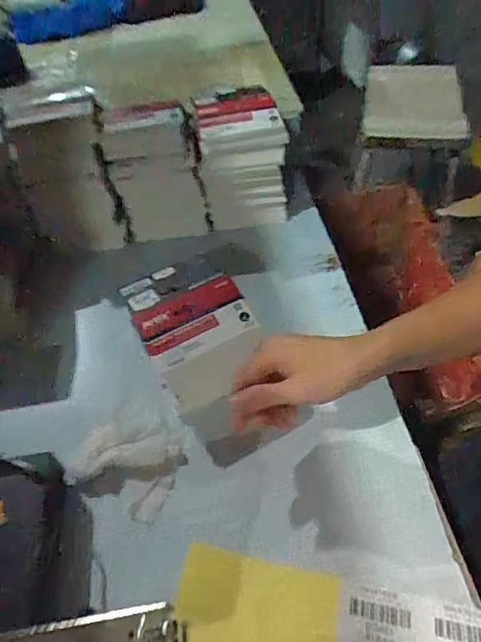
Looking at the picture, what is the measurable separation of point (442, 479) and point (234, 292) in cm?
24.9

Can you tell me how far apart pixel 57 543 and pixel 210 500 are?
127mm

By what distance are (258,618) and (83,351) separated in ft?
1.04

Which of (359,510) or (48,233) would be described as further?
(48,233)

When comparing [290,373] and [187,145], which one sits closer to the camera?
[290,373]

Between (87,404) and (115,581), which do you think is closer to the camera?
(115,581)

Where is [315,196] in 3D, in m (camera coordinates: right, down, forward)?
(0.104, -0.173, 0.655)

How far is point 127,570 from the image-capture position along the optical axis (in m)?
0.37

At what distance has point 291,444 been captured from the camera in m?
0.44

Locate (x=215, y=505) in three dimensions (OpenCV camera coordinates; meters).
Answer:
(-0.022, 0.160, 0.409)

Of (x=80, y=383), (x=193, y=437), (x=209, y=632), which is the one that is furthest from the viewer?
(x=80, y=383)

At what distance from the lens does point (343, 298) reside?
1.819 feet

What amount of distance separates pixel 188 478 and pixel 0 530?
153 millimetres

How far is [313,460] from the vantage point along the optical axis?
0.43m

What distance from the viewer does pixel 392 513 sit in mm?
395

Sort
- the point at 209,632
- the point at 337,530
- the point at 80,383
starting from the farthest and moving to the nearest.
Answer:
the point at 80,383 > the point at 337,530 > the point at 209,632

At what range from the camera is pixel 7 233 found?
58.7 cm

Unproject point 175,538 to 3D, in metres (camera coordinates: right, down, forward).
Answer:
(-0.054, 0.179, 0.390)

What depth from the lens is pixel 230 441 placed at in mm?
445

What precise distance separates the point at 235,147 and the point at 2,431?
16.22 inches

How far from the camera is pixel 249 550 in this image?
383 millimetres

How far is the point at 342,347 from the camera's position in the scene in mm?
368

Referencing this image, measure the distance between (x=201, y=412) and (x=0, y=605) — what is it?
0.21 m
